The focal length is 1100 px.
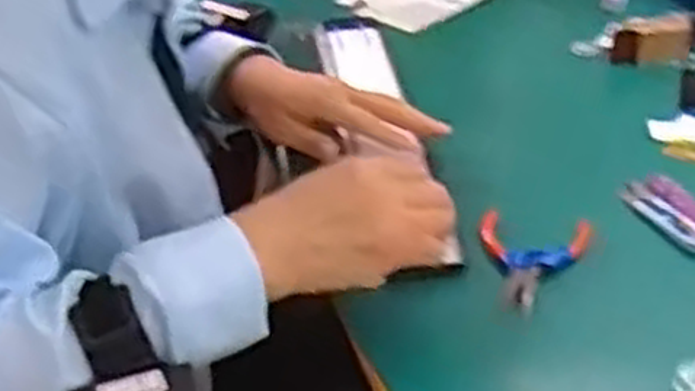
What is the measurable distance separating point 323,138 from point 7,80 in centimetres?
31.5

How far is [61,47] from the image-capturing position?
2.161 ft

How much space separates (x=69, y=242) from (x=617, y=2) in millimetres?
647

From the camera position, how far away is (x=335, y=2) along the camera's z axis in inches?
47.08

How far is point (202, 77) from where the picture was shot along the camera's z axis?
0.92 m

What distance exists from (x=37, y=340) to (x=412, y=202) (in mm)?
226

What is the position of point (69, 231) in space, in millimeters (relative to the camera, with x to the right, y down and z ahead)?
(-175, 23, 693)

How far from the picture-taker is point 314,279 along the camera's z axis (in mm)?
640

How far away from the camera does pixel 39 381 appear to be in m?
0.60

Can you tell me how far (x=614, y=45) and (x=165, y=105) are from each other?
438mm

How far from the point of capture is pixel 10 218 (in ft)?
2.09

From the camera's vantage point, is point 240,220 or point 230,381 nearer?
point 240,220

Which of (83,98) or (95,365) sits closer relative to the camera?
(95,365)

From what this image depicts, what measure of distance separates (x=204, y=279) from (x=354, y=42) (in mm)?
490

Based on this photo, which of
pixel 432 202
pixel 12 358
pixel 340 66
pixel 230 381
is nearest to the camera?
pixel 12 358

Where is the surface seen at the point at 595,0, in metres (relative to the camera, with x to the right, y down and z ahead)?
(0.251, -0.197, 1.120)

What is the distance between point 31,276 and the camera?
0.63m

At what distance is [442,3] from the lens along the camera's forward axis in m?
1.18

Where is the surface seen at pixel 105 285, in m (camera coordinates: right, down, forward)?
(-0.138, 0.052, 0.630)

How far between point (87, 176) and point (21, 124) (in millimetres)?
72

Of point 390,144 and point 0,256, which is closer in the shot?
point 0,256

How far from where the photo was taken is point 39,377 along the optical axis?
0.60m

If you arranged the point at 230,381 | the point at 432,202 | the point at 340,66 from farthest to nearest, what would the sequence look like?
the point at 340,66
the point at 230,381
the point at 432,202
